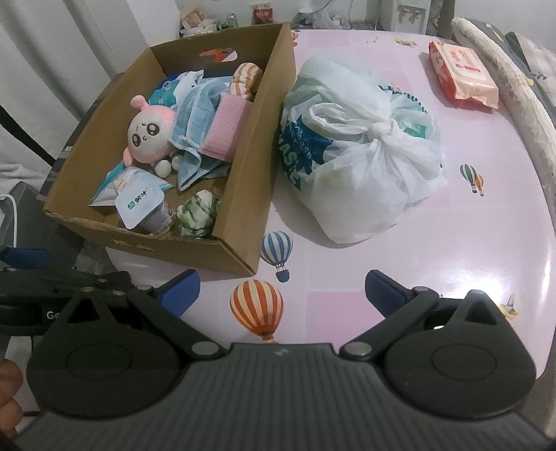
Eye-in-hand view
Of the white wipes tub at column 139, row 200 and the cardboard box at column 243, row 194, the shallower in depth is the cardboard box.
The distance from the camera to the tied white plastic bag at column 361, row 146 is 10.0 inches.
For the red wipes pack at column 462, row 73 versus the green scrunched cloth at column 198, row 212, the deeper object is the red wipes pack.
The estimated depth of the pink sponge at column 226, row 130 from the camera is 13.4 inches.
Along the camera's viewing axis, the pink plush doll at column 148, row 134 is 13.3 inches out.
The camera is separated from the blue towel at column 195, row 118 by 13.1 inches.
